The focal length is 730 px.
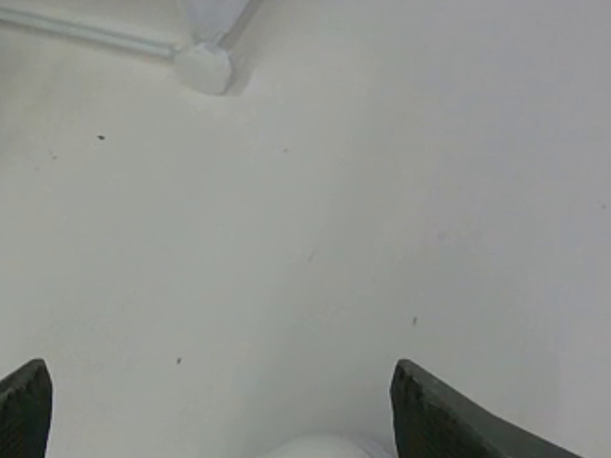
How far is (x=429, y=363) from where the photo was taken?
13.54 inches

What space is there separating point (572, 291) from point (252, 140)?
0.195 m

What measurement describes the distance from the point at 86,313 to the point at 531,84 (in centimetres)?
27.6

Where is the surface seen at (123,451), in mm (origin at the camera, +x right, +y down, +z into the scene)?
(-90, 110, 347)

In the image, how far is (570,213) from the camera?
1.221ft

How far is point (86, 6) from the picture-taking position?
1.691ft

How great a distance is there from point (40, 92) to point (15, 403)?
0.420m

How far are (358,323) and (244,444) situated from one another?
0.265 feet

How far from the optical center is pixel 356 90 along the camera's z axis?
44.1 centimetres

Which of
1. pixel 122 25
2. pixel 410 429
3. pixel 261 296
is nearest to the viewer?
pixel 410 429

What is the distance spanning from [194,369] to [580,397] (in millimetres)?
179

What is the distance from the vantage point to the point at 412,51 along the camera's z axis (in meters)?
0.448

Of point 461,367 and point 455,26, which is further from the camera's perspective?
point 455,26

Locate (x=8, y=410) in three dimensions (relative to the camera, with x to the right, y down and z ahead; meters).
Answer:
(-0.049, 0.030, 0.114)

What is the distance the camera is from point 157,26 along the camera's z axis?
488 millimetres

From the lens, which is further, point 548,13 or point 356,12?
point 356,12

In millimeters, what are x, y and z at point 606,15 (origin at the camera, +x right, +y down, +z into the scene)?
(167, -119, 434)

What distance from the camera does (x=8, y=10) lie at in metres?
0.537

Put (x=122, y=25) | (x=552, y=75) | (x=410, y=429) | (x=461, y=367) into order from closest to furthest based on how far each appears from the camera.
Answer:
(x=410, y=429), (x=461, y=367), (x=552, y=75), (x=122, y=25)

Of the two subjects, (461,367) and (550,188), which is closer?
(461,367)

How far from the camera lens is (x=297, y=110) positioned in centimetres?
44.2

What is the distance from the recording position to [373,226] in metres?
0.389

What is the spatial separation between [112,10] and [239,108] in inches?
5.35
